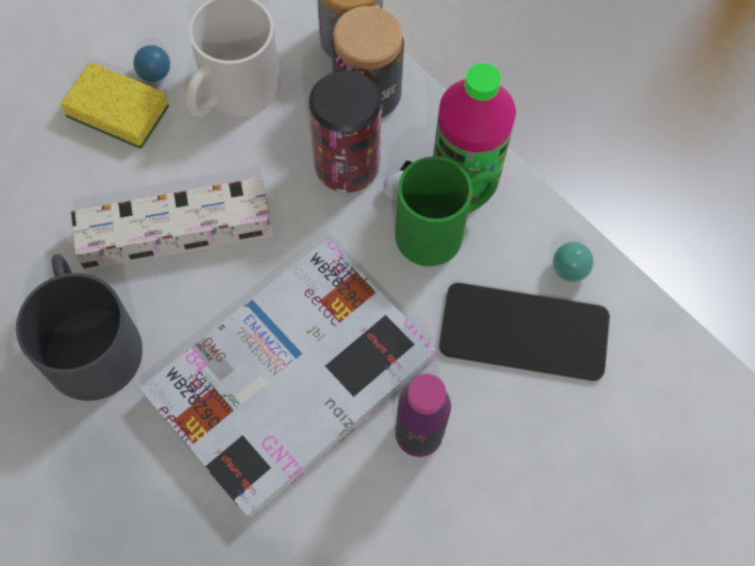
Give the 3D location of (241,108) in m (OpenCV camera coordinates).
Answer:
(-0.139, -0.177, 1.040)

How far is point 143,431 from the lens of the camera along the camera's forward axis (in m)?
0.922

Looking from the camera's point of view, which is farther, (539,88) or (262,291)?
(539,88)

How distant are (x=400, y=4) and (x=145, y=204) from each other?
1.381m

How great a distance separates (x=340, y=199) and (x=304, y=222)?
0.142 ft

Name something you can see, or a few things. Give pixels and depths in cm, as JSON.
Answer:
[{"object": "sponge", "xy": [115, 105], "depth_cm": 102.7}, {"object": "book", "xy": [288, 376], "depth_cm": 91.7}]

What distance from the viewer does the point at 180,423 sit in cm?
89.9

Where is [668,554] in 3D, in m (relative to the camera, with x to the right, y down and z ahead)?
(0.253, 0.235, 0.885)

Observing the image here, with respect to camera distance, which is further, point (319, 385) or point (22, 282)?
point (22, 282)

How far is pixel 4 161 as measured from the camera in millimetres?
1029

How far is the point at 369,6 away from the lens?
984mm

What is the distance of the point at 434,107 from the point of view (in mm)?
1061

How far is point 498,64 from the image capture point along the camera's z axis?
2.158 meters

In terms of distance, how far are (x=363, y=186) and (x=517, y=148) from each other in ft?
3.677

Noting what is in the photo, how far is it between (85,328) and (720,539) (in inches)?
23.80

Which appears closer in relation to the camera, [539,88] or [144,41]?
[144,41]

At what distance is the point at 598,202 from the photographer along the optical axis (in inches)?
80.00

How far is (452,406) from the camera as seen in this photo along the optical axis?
0.935m
